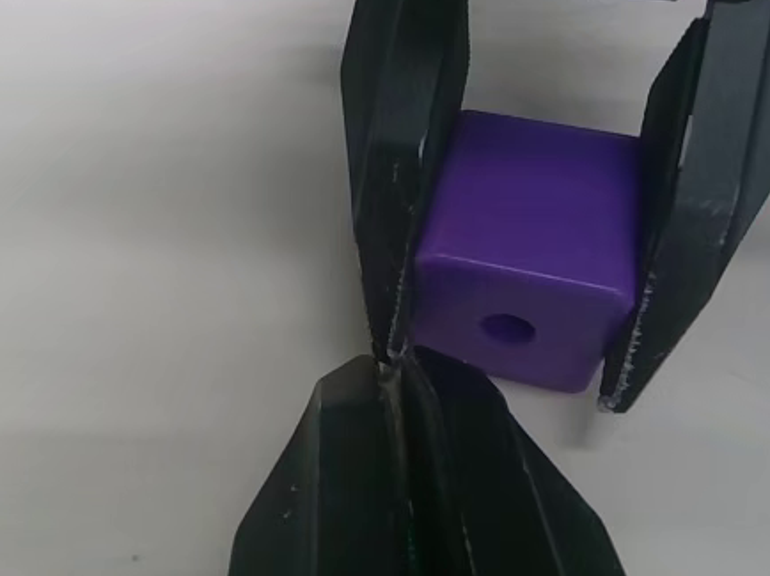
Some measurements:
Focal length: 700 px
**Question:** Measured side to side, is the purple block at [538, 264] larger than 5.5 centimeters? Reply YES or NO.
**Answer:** NO

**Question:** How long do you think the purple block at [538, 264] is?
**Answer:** About 3.9 centimeters.

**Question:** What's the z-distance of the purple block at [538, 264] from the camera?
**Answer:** It's roughly 8.9 centimeters from the lens.

